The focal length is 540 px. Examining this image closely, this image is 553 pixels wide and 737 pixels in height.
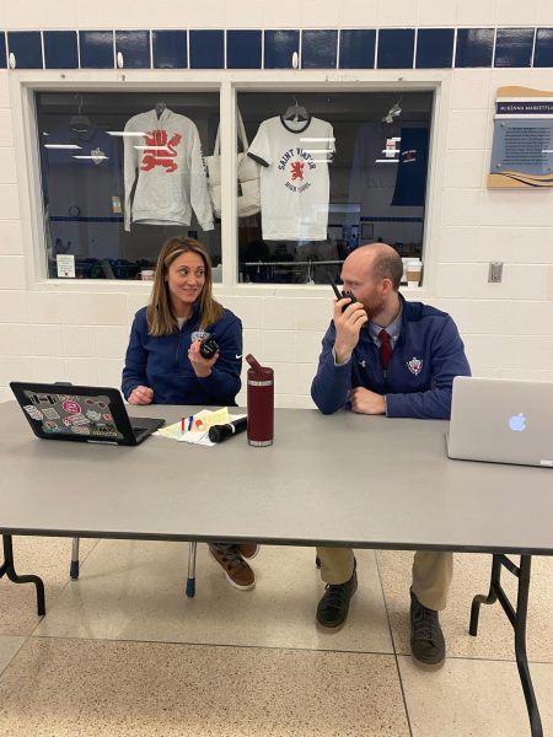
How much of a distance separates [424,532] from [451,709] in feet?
2.62

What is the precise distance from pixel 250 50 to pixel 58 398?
2283 millimetres

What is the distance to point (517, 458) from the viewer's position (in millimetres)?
1307

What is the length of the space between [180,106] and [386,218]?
1349mm

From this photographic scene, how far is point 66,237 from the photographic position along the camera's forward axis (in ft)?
10.9

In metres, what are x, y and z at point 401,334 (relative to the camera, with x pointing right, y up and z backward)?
(0.41, 0.11, -1.80)

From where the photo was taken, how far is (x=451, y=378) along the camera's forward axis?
5.74ft

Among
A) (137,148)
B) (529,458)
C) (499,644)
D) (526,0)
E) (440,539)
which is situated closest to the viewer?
(440,539)

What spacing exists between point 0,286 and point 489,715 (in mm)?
3100

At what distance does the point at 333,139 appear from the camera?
311cm

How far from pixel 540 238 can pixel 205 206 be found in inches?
72.7

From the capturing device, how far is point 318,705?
1491 millimetres

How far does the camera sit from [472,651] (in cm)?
169

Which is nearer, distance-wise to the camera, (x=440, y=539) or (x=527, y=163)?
(x=440, y=539)

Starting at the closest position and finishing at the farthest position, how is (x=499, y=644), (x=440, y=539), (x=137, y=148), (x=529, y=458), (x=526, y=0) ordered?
1. (x=440, y=539)
2. (x=529, y=458)
3. (x=499, y=644)
4. (x=526, y=0)
5. (x=137, y=148)

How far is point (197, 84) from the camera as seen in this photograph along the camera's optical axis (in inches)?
115

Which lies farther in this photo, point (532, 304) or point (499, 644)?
point (532, 304)

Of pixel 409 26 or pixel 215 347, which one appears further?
pixel 409 26

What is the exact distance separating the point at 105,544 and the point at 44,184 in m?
2.19

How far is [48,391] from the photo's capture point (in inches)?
54.9

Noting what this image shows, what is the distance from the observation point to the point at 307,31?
2773mm

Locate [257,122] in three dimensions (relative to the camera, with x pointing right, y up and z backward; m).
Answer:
(-0.11, 1.40, -3.09)

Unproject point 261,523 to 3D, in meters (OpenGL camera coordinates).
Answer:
(-0.03, -0.30, -1.05)
